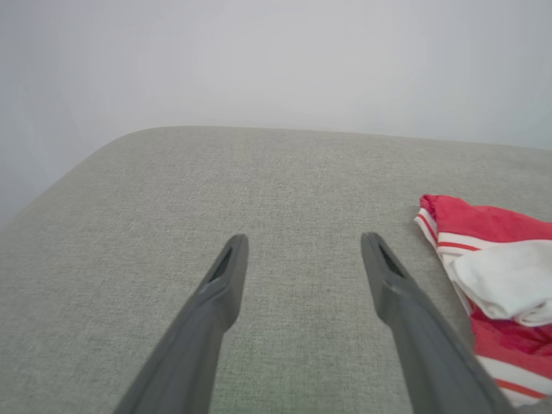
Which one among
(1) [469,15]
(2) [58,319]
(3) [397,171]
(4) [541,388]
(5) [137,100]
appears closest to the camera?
(4) [541,388]

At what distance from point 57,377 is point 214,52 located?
20.69 inches

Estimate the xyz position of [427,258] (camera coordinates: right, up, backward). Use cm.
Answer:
(11.7, -4.0, -21.0)

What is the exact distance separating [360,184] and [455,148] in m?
0.180

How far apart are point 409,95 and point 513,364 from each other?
0.518 meters

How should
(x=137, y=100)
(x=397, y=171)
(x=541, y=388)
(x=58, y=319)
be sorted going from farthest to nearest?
(x=137, y=100)
(x=397, y=171)
(x=58, y=319)
(x=541, y=388)

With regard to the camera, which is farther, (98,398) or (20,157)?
(20,157)

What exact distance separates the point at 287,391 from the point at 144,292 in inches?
4.77

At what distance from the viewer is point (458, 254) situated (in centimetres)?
18.5

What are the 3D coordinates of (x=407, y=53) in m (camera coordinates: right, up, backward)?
(0.241, 0.283, -0.485)

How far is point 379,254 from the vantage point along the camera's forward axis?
88mm

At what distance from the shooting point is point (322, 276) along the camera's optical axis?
0.682 ft

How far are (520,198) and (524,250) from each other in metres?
0.146

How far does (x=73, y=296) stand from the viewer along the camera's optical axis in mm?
219

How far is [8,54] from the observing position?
0.580 metres

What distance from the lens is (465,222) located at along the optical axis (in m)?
0.203

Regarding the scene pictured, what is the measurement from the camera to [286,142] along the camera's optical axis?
0.398 meters

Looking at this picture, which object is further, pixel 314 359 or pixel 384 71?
pixel 384 71

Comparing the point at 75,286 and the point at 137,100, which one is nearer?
the point at 75,286

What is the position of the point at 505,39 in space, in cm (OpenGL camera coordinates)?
(41.0, 30.0, -44.8)

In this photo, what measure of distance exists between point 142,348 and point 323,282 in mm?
121

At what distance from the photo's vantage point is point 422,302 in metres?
0.069

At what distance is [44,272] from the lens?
24.2 cm
